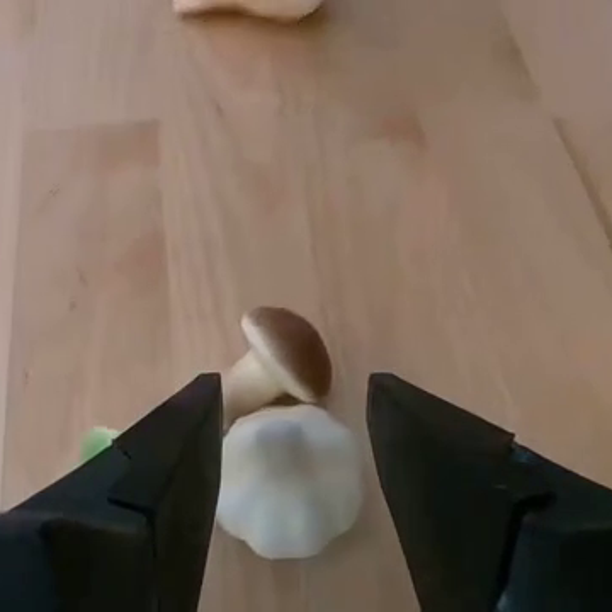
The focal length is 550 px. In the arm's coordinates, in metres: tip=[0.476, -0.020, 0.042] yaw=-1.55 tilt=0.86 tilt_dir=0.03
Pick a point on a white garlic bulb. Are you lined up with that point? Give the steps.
White garlic bulb: pixel (286, 481)
Spot straight below the gripper: (292, 439)
Gap right in the image ≈ -0.002 m
Gap up in the image ≈ -0.009 m
Image right, in the arm's axes = (cos(yaw), sin(yaw)) = (cos(-1.55), sin(-1.55)) = (0.021, -1.000)
Image up, in the arm's axes = (-sin(yaw), cos(yaw)) = (1.000, 0.021)
Move = gap right · image right + gap up · image up = -0.002 · (0.021, -1.000) + (-0.009) · (1.000, 0.021) = (-0.009, 0.002) m
Target = tip + move = (0.476, -0.020) + (-0.009, 0.002) = (0.467, -0.018) m
Length of the move = √((-0.009)² + 0.002²) = 0.009 m
Lined up (within 0.02 m)? 0.009 < 0.02, so yes
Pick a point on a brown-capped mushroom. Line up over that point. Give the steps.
Brown-capped mushroom: pixel (277, 359)
Spot straight below the gripper: (292, 439)
Gap right in the image ≈ -0.004 m
Gap up in the image ≈ 0.019 m
Image right, in the arm's axes = (cos(yaw), sin(yaw)) = (cos(-1.55), sin(-1.55)) = (0.021, -1.000)
Image up, in the arm's axes = (-sin(yaw), cos(yaw)) = (1.000, 0.021)
Move = gap right · image right + gap up · image up = -0.004 · (0.021, -1.000) + 0.019 · (1.000, 0.021) = (0.019, 0.004) m
Target = tip + move = (0.476, -0.020) + (0.019, 0.004) = (0.495, -0.016) m
Length of the move = √(0.019² + 0.004²) = 0.019 m
Lined up already (within 0.02 m)? 0.019 < 0.02, so yes
